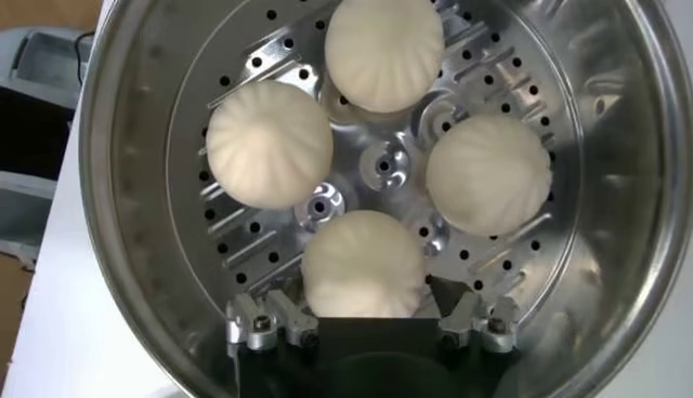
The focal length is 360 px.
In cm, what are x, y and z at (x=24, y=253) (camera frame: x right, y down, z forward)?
(-80.4, 13.1, 86.7)

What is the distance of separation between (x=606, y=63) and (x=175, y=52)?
0.254 meters

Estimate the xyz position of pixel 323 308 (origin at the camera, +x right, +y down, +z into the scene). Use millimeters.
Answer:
(-15, 61, 201)

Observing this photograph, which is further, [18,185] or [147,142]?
[18,185]

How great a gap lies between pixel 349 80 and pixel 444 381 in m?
0.165

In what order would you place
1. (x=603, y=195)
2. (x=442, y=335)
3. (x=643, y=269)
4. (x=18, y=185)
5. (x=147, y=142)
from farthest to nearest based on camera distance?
(x=18, y=185) → (x=603, y=195) → (x=147, y=142) → (x=643, y=269) → (x=442, y=335)

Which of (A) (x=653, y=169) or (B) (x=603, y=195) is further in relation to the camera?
(B) (x=603, y=195)

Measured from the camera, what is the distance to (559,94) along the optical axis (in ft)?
0.808

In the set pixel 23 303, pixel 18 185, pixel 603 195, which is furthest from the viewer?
pixel 23 303

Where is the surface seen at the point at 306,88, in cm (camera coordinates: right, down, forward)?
(-3.0, -7.6, 24.0)

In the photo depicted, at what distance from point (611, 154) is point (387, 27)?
0.158 m

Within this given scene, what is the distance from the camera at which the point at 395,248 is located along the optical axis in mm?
198

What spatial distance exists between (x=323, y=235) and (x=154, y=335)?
97mm

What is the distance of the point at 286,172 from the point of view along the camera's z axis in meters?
0.192

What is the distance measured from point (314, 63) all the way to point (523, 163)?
0.148 m

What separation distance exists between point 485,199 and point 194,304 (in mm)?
184

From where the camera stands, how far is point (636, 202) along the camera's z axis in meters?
0.196

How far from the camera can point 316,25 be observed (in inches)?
9.55

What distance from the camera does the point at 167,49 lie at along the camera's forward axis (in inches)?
7.89

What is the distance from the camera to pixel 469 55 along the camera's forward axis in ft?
0.811

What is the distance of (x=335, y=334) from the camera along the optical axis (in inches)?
6.04

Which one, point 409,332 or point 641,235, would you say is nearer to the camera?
point 409,332

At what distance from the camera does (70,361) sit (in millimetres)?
358
